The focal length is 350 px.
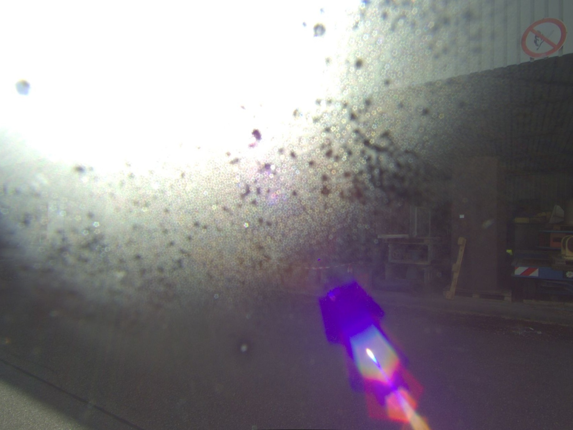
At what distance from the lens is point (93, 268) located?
10865 millimetres

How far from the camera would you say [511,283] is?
7.74 metres

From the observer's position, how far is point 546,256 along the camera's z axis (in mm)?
7630

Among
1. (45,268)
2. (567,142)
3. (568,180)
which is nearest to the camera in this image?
(45,268)

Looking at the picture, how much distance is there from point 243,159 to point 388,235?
42.0 ft

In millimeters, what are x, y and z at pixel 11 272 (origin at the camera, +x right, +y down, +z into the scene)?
(-8018, 1608, 10471)

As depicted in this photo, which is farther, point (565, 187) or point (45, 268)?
point (565, 187)

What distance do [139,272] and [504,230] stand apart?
949 cm

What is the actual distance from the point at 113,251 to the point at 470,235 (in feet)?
37.3

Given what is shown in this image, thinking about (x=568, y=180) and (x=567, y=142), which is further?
(x=568, y=180)

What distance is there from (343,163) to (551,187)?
1008 centimetres

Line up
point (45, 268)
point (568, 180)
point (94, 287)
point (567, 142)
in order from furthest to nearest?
point (568, 180), point (567, 142), point (45, 268), point (94, 287)

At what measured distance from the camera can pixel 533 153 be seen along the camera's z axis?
48.1 ft

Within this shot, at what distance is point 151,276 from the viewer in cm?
966

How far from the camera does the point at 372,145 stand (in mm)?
14715

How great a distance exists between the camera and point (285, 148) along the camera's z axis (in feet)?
54.4

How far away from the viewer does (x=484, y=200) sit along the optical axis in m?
6.69

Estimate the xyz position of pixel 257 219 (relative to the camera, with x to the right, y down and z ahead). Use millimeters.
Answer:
(-1821, 286, 21960)

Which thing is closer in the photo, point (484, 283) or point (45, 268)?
point (484, 283)

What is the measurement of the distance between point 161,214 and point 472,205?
13.1 metres

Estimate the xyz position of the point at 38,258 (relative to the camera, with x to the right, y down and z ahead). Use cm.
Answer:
(-972, 166, 1405)

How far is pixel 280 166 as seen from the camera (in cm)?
2011

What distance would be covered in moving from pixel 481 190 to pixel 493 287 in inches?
70.9
